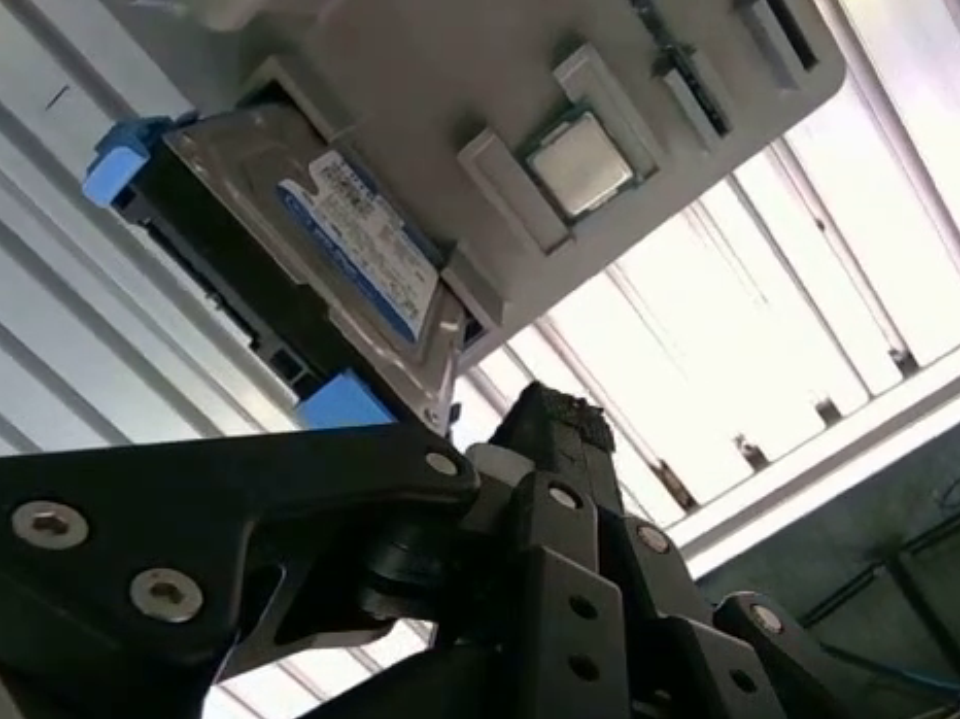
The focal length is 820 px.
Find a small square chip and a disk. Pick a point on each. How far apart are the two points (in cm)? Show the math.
Small square chip: at (579, 163), depth ≈ 31.8 cm
Disk: at (332, 250), depth ≈ 23.5 cm
Difference across the image ≈ 9.8 cm
Depth difference = 31.8 - 23.5 = 8.3 cm
Total distance = sqrt(difference across the image^2 + depth difference^2) = sqrt(9.8^2 + 8.3^2) = 12.8 cm
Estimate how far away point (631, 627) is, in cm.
11.2
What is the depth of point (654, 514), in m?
0.416
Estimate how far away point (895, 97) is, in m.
0.321
